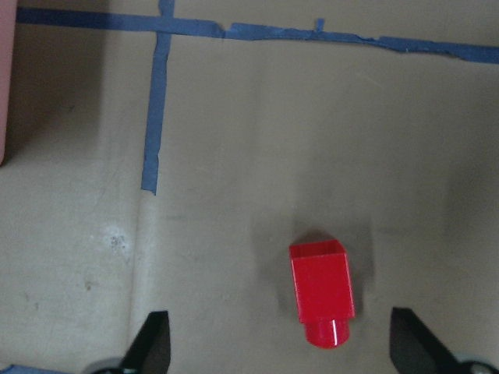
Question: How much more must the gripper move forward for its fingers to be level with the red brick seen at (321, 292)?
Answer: roughly 4 cm

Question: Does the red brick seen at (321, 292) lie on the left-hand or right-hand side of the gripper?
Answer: right

